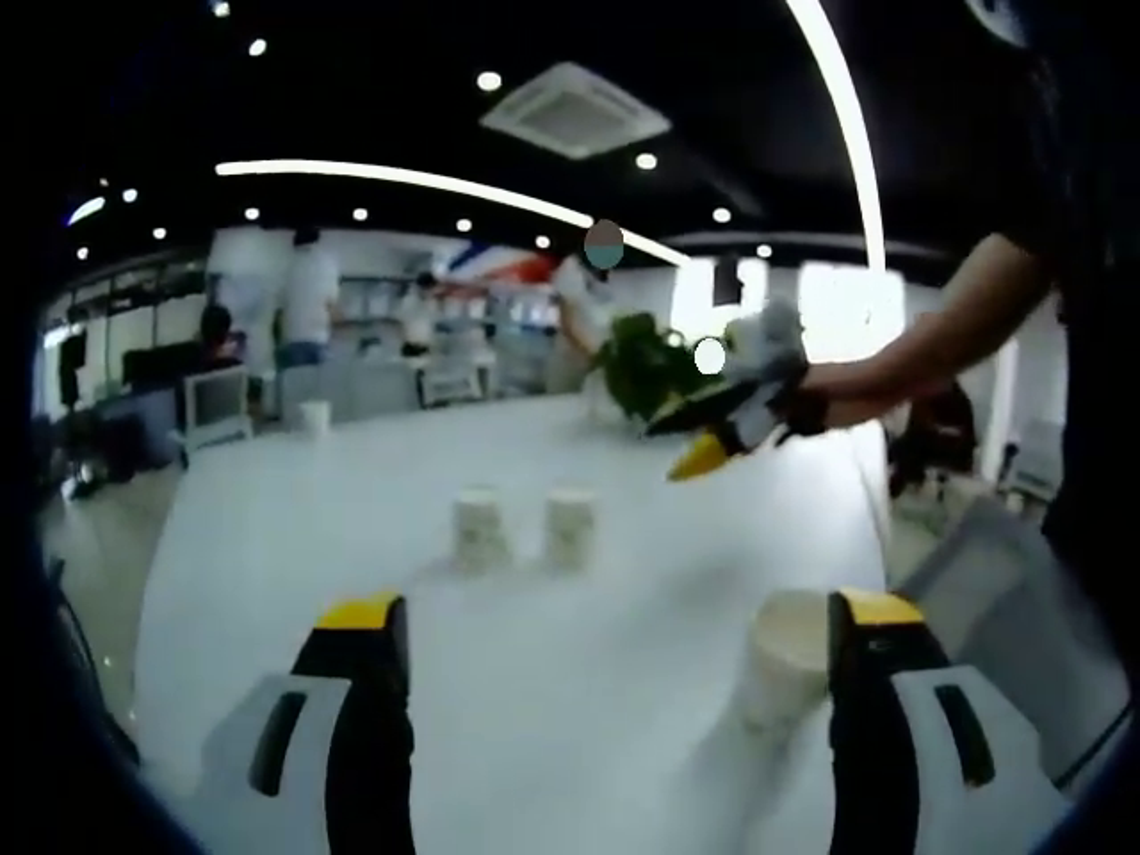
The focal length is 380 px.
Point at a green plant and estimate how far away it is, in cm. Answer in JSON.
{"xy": [647, 366], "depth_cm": 83.6}
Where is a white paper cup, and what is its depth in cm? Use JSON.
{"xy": [781, 684], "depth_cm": 15.0}
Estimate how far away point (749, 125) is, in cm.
210.3
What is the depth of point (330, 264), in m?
1.655
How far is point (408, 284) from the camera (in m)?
4.182
